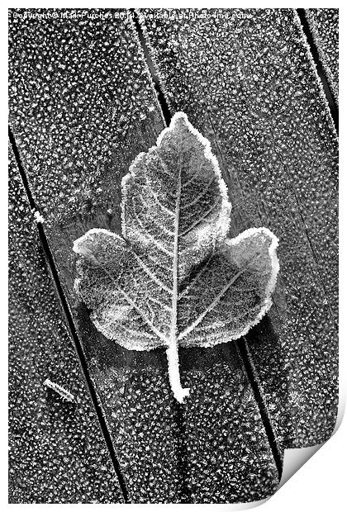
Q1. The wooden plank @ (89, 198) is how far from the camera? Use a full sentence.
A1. The estimated depth of the wooden plank @ (89, 198) from the camera is 363mm.

